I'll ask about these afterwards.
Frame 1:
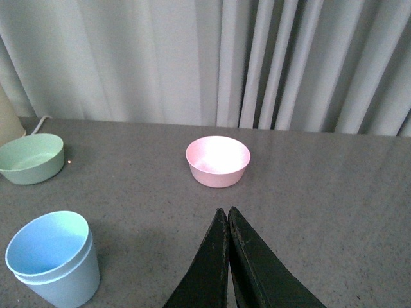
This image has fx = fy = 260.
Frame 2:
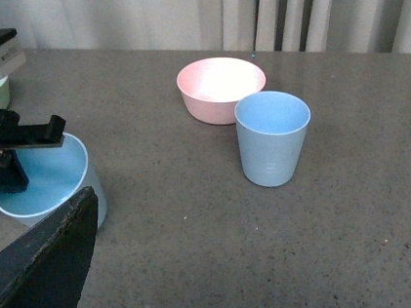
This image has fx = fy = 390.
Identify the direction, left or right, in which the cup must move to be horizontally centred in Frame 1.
Right.
